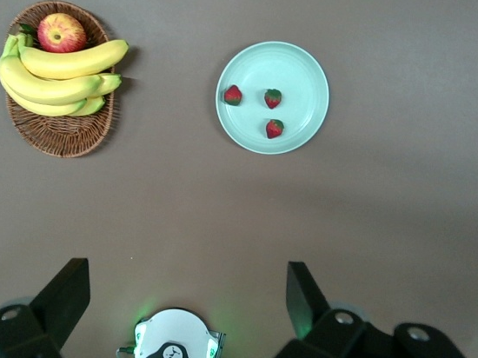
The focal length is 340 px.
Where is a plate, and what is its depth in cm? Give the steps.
Location: (302, 67)
Edges: (215, 98), (328, 98)
Span in the image = 328 − 215 = 113 px
Physical span ≈ 20.0 cm
Distance from the camera = focal length × physical span ÷ span in the image = 340 × 20.0 ÷ 113 = 60.2 cm
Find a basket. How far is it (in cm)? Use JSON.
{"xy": [60, 131], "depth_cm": 65.8}
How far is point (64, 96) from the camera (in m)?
0.547
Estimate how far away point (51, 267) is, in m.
0.744
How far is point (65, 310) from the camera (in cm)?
12.7
